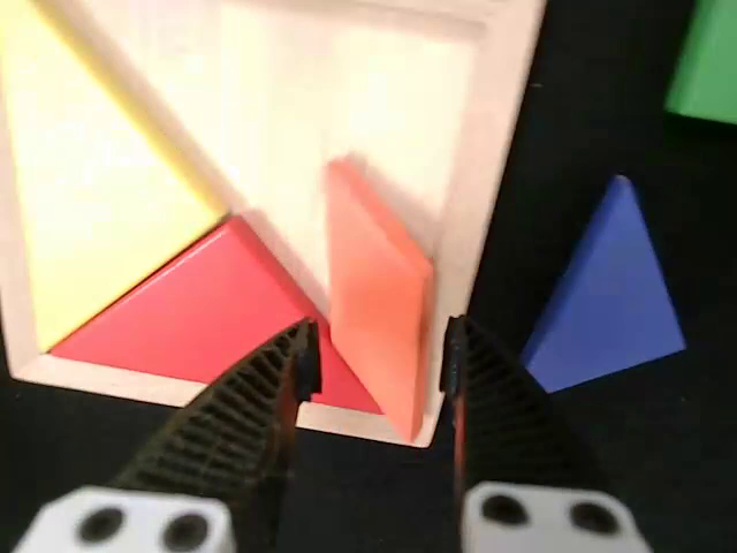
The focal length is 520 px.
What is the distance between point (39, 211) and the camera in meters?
0.136

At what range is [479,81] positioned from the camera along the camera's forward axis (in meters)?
0.119

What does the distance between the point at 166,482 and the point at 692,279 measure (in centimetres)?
13.2

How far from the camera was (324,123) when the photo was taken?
125 millimetres

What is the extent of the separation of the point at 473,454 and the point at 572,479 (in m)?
0.016

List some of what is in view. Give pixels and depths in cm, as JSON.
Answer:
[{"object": "tray", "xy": [506, 114], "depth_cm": 12.3}, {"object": "red triangle", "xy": [197, 312], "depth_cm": 14.5}]

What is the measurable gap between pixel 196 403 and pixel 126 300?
0.058 meters

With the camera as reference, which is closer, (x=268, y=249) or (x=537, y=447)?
(x=537, y=447)

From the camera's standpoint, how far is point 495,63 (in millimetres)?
117

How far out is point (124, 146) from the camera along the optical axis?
128 mm

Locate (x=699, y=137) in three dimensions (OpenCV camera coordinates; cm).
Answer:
(7.9, -3.1, 12.2)

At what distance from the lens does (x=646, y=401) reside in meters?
0.152

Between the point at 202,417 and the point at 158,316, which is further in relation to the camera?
the point at 158,316

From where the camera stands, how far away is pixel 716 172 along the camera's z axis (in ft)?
0.412

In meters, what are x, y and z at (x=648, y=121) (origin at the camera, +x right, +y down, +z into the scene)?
(0.066, -0.034, 0.122)

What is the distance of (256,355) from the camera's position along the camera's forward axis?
0.372 feet

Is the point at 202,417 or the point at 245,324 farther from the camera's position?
the point at 245,324

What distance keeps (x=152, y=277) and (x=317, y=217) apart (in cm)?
4.8
